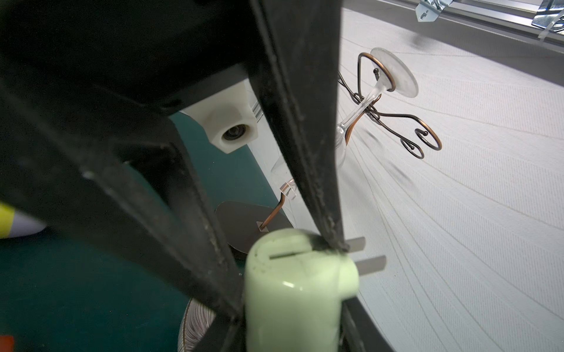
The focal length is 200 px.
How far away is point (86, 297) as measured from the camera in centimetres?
19.6

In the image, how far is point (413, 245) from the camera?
1.285 ft

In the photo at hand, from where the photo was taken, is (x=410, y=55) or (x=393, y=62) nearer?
(x=393, y=62)

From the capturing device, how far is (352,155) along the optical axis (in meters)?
0.493

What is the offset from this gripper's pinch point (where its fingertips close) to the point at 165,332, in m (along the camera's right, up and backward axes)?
(-0.137, -0.115, -0.123)

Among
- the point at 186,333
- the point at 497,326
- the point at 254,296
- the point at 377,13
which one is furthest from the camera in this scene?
the point at 377,13

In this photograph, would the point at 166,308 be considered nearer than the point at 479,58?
Yes

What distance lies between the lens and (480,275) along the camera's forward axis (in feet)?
1.075

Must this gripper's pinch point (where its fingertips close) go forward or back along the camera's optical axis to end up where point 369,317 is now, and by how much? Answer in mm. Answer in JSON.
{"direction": "back", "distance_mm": 26}

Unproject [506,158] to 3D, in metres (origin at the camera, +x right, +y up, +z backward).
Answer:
(0.357, 0.021, -0.322)

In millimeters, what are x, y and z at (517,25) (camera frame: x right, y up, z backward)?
(348, 208, -298)

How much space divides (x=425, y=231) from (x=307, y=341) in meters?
0.413

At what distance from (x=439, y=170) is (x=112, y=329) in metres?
0.518

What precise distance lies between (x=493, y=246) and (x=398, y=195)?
0.155 meters

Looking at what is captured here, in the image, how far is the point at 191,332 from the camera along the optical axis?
203mm

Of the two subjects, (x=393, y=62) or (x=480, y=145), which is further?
(x=480, y=145)

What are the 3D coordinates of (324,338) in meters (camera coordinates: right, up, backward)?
(0.012, -0.052, -0.067)

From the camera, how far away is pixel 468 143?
1.169 feet

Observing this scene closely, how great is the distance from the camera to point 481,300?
32.1cm

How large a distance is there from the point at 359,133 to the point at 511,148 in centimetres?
25.9

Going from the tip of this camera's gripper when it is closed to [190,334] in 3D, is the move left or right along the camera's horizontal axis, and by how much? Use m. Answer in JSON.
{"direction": "left", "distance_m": 0.100}

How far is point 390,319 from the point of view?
15.42 inches

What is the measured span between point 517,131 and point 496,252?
18.6 centimetres

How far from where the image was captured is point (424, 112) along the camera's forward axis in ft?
1.341

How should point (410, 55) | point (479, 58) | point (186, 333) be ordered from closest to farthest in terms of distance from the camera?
point (186, 333), point (479, 58), point (410, 55)

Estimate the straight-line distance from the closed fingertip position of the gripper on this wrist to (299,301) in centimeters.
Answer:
3.7

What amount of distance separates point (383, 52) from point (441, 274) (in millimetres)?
376
